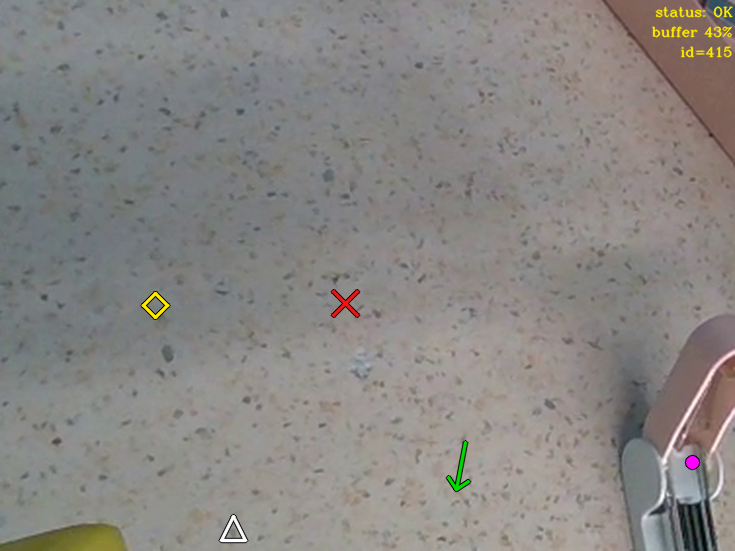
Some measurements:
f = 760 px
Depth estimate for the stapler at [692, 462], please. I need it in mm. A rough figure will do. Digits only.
262
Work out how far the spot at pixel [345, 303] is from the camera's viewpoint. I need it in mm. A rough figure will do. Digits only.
273
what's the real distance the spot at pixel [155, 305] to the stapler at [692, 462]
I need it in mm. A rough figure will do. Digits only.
195
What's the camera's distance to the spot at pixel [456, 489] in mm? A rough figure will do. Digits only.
262
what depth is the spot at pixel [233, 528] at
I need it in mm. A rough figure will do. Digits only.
245
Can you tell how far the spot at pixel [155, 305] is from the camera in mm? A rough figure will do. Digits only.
259
